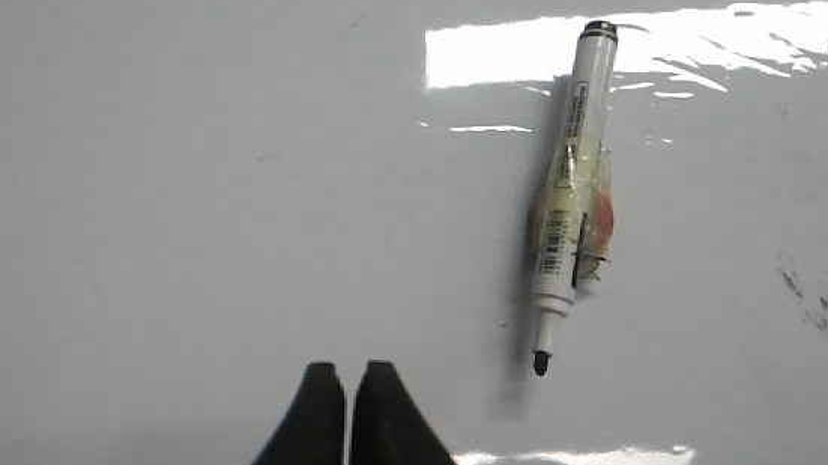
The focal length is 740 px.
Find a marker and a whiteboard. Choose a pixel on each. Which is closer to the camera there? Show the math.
Marker: at (574, 205), depth ≈ 26.3 cm
Whiteboard: at (209, 133), depth ≈ 29.8 cm
Comparison: 26.3 < 29.8
Closer: marker
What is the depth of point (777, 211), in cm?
28.7
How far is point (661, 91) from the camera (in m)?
0.30
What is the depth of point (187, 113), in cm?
30.1
